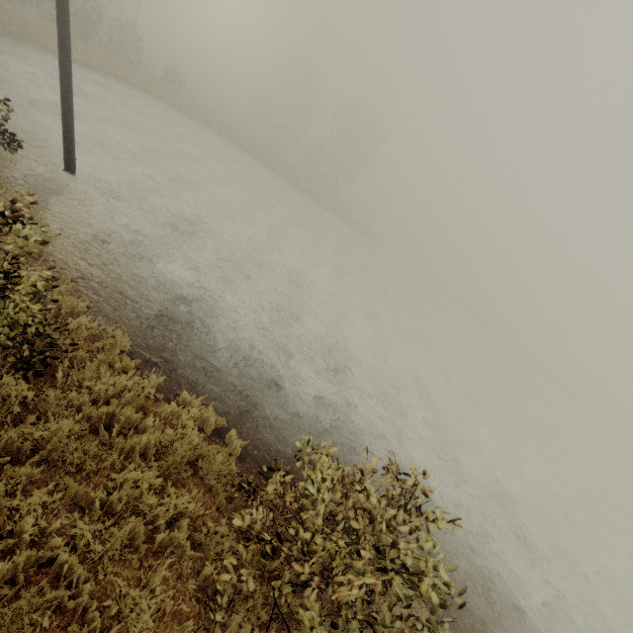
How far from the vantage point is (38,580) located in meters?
3.06

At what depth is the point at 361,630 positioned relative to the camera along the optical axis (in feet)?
9.82

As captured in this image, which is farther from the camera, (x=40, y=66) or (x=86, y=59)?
(x=86, y=59)

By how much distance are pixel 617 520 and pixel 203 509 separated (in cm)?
2460

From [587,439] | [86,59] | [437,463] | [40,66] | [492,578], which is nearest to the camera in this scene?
[492,578]

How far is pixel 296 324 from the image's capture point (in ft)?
36.1

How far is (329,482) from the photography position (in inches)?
146

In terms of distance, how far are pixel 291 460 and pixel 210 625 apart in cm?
285

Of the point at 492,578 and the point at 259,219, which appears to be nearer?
the point at 492,578

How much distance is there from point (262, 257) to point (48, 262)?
8637 millimetres

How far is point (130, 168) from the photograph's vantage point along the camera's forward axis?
12.4m

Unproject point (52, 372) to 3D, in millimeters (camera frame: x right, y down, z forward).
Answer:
(-3849, 816, 4621)

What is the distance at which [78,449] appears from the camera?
12.5 feet

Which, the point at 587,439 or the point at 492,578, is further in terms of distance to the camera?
the point at 587,439

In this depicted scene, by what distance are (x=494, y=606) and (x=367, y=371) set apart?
22.3ft

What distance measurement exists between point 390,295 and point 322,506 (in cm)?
2362

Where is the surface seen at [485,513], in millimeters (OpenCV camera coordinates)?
(4874, 5703, 9148)

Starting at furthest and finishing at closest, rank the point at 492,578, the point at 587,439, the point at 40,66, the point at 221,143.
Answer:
the point at 587,439
the point at 221,143
the point at 40,66
the point at 492,578

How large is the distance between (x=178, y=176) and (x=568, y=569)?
21.4 metres

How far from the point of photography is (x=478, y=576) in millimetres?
6895

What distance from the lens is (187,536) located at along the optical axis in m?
4.01
